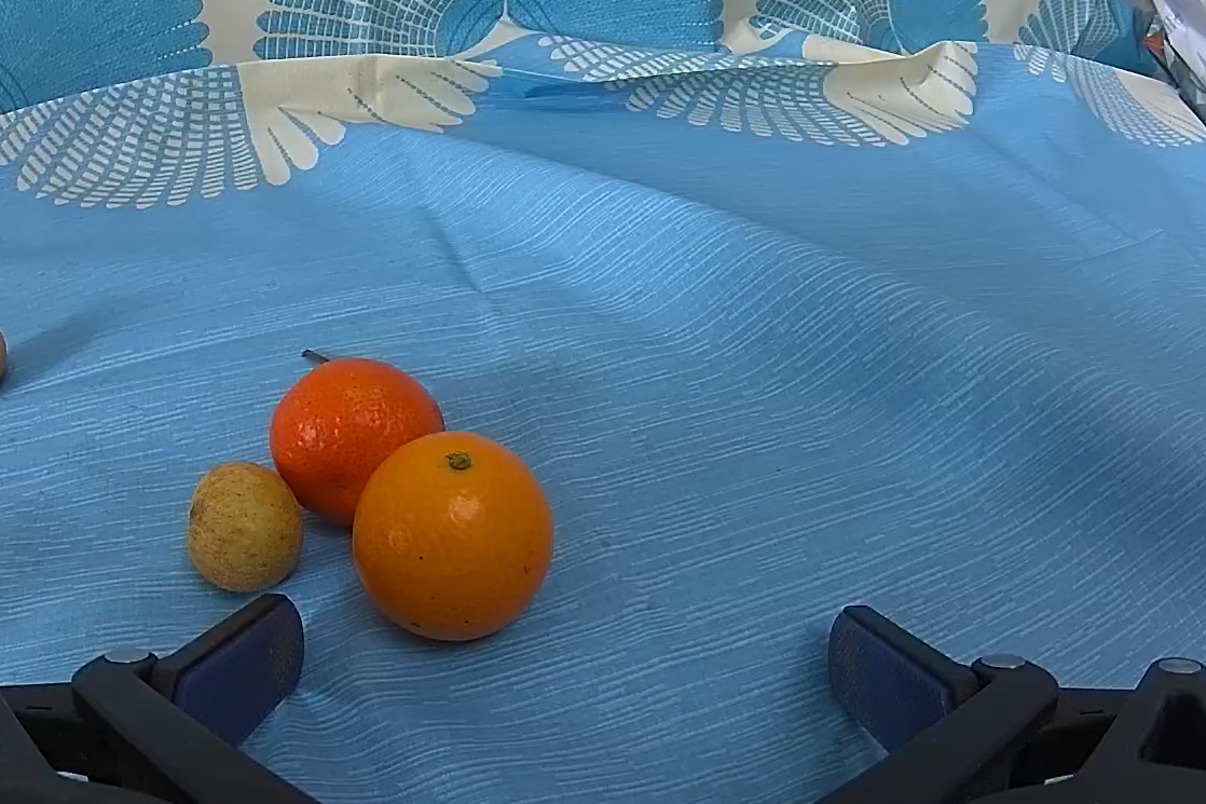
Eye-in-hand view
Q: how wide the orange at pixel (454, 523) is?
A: To grasp the orange at pixel (454, 523), the gripper must open about 3.5 cm.
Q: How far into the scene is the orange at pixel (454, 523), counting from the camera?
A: The orange at pixel (454, 523) appears at a camera distance of 13.2 cm.
